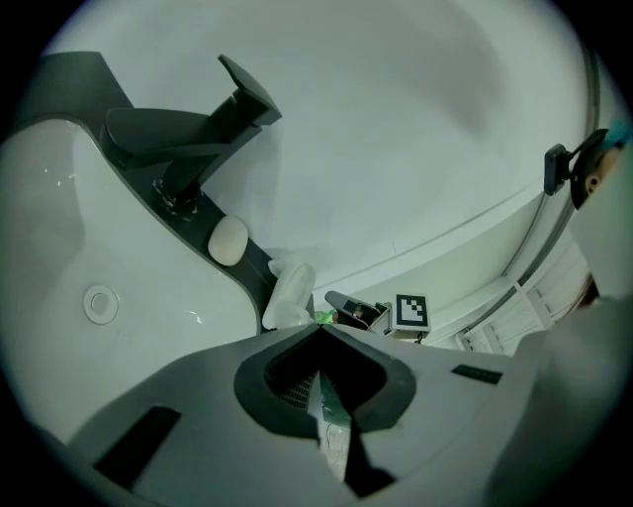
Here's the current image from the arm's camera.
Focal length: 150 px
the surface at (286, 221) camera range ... 0.268 m
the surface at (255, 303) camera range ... 0.232 m
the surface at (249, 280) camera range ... 0.242 m
